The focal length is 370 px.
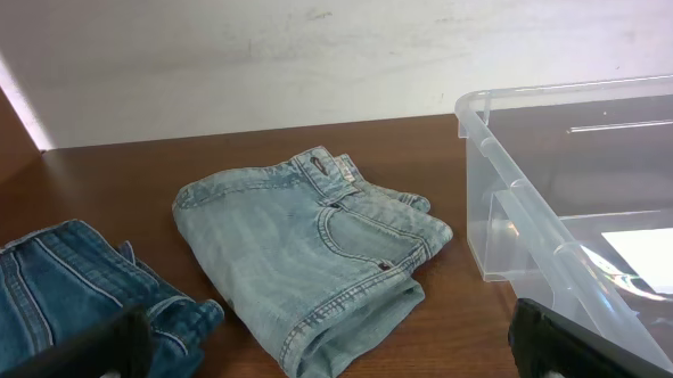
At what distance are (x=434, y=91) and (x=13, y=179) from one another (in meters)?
0.681

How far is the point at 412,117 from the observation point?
608 millimetres

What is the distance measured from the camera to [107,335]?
0.253 feet

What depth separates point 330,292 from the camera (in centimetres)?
25.8

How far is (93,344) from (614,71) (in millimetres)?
715

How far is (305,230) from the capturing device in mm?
344

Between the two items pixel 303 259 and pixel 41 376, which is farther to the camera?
pixel 303 259

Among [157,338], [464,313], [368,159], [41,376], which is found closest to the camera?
[41,376]

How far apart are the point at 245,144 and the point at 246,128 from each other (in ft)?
0.171

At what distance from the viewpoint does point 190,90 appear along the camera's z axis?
598 mm

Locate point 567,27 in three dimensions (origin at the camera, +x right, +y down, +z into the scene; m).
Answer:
(0.335, -0.233, 0.532)

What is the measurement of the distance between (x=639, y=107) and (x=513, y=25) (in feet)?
0.929

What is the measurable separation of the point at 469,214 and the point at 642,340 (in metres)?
0.217

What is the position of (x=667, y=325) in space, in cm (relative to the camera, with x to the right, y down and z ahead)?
(23.3, 9.6, 25.9)

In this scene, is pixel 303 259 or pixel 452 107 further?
pixel 452 107

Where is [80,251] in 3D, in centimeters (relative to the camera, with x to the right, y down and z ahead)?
(-21.6, 5.2, 30.7)

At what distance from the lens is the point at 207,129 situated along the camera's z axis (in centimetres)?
63.3

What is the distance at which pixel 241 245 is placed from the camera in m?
0.311

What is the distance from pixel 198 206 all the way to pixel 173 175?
0.196 metres

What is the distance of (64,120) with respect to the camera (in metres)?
0.629

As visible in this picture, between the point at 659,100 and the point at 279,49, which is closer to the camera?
the point at 659,100

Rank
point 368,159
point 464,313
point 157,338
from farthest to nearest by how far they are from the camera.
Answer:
1. point 368,159
2. point 464,313
3. point 157,338

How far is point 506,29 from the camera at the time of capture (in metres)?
0.536
